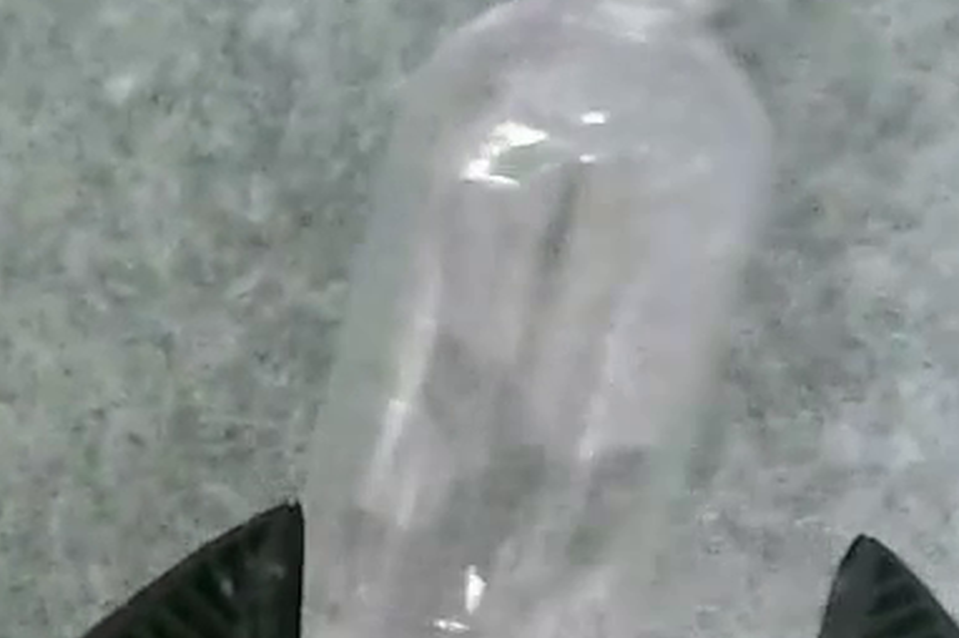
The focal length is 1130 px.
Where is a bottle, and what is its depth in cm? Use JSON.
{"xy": [573, 189], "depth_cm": 14.4}
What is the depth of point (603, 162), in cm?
14.5
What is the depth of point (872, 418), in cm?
16.3
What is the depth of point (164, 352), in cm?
14.1
